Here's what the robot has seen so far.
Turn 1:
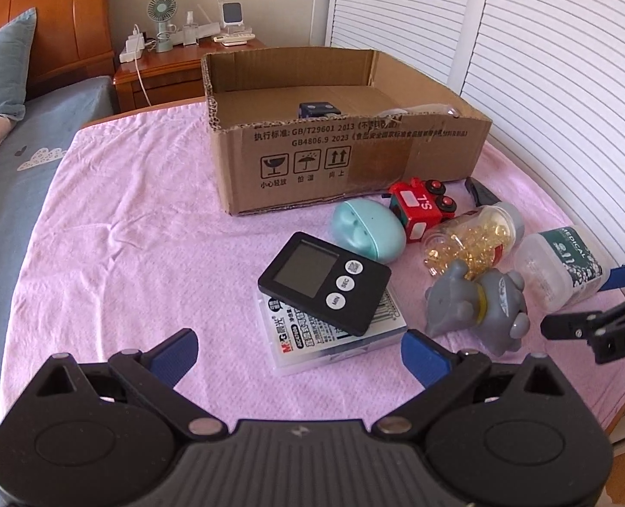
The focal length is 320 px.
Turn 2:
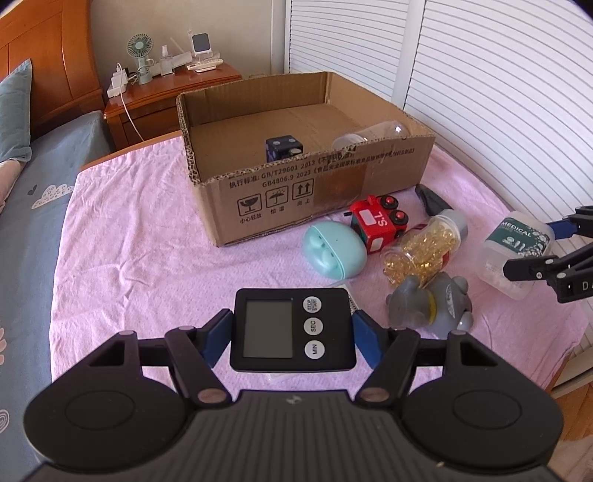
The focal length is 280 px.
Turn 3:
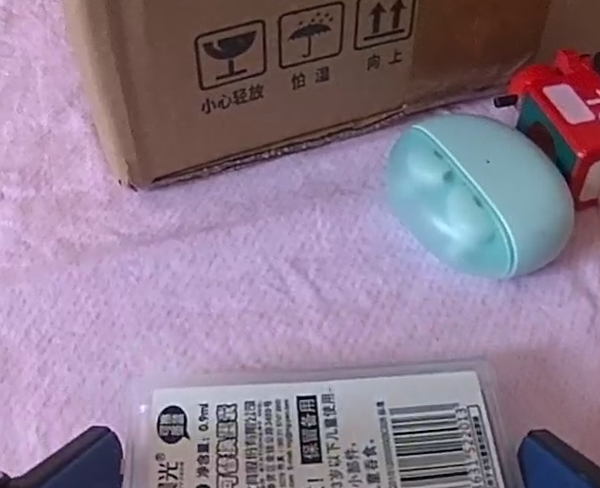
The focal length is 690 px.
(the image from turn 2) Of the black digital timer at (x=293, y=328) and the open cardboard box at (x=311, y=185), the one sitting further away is the open cardboard box.
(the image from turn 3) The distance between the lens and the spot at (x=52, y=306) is 182 mm.
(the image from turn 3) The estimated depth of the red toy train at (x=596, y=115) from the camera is 196 mm.
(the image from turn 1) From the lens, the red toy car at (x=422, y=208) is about 228 mm away.
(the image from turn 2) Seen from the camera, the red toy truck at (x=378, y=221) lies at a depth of 237 mm.
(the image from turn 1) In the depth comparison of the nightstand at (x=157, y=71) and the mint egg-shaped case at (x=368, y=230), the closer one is the mint egg-shaped case.
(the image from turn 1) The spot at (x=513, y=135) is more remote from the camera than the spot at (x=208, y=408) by 367 mm.
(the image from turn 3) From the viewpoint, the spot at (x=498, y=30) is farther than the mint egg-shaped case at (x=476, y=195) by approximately 36 mm.
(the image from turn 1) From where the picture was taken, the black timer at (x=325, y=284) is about 185 mm away.
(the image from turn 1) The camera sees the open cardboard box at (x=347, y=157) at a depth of 232 mm.
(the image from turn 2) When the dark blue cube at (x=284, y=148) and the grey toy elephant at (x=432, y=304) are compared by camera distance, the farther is the dark blue cube.
